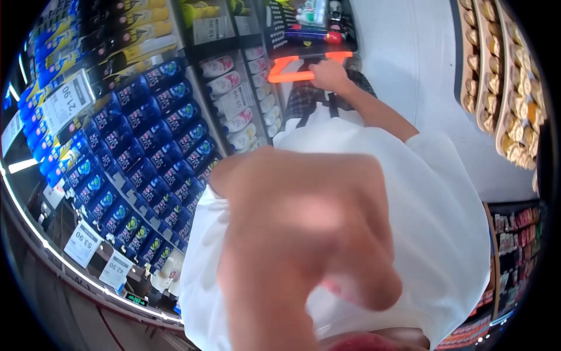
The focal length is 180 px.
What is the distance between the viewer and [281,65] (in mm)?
584

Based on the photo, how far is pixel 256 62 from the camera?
1.02 meters

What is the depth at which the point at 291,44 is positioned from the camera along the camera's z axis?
2.539ft

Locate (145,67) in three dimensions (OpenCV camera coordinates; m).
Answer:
(-0.501, -0.374, 0.483)

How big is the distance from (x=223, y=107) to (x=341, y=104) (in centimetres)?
58.5

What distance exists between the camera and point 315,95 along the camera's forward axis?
628 mm

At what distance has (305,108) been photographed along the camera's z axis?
0.60 meters

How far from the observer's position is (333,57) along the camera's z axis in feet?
1.81

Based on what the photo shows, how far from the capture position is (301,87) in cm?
67.3

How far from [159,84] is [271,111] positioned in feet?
2.79

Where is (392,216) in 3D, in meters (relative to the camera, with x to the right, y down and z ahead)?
(0.124, 0.054, 0.157)

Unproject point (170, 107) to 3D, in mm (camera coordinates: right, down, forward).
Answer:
(-384, -213, 559)

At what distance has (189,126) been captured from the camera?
0.63 metres

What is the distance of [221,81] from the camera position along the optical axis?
0.80 meters
